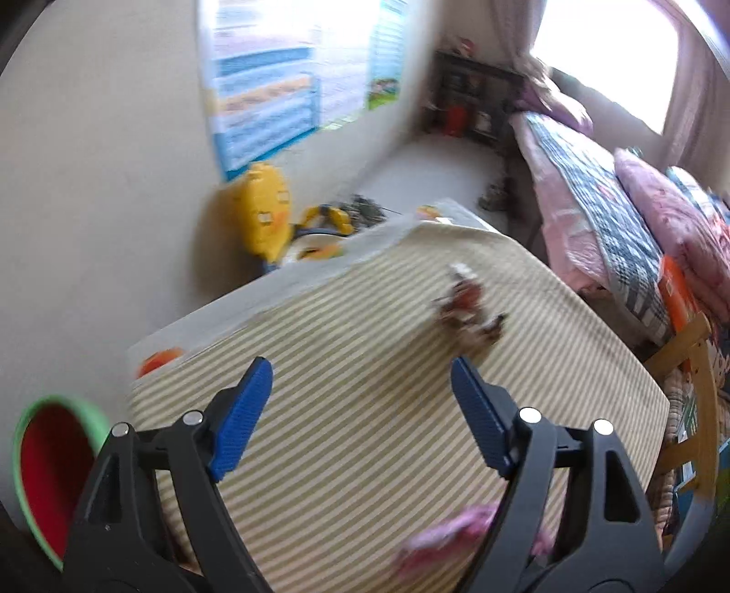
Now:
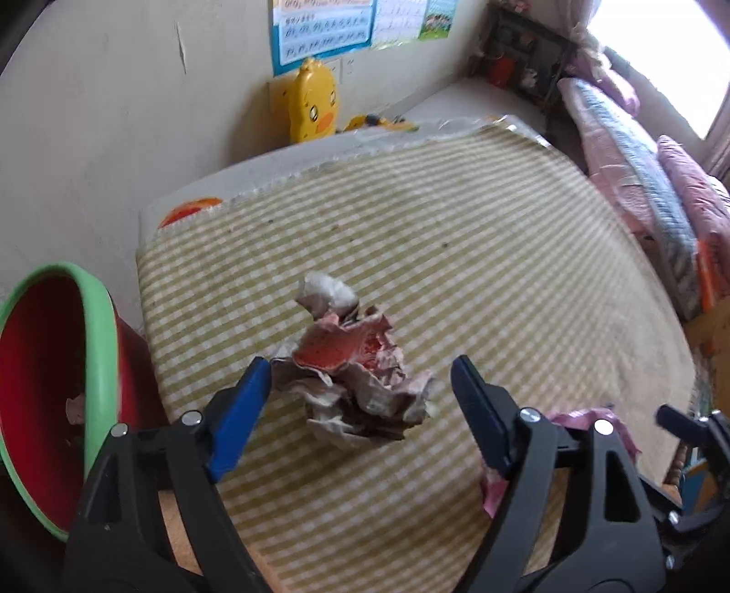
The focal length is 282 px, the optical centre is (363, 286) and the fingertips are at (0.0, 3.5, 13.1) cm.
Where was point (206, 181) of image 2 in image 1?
[169, 329]
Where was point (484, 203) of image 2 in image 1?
[406, 324]
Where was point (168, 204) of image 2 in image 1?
[143, 351]
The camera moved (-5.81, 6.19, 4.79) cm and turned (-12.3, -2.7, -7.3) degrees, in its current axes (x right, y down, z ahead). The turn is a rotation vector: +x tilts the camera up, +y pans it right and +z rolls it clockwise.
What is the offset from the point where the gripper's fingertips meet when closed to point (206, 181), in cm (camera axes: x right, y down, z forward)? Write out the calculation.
Match in image 1: (169, 329)
Lens distortion: too large to triangulate
Estimated depth ≈ 21.5 cm
Right of the camera ≈ -14.3 cm
Down from the camera ≈ -9.6 cm
From the fingertips = (right, down, depth) − fingertips = (-14.3, -9.6, 21.5) − (0.0, 3.5, 13.1) = (-14.3, -13.1, 8.4) cm
Would the fingertips close on that exact spot? no
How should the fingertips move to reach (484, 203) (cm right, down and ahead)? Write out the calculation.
Match in image 1: (406, 324)
Lens distortion: too large to triangulate
Estimated depth ≈ 23.2 cm
Right of the camera ≈ 11.1 cm
Down from the camera ≈ -7.6 cm
From the fingertips = (right, down, depth) − fingertips = (11.1, -7.6, 23.2) − (0.0, 3.5, 13.1) = (11.1, -11.1, 10.1) cm
Would the fingertips close on that exact spot? no
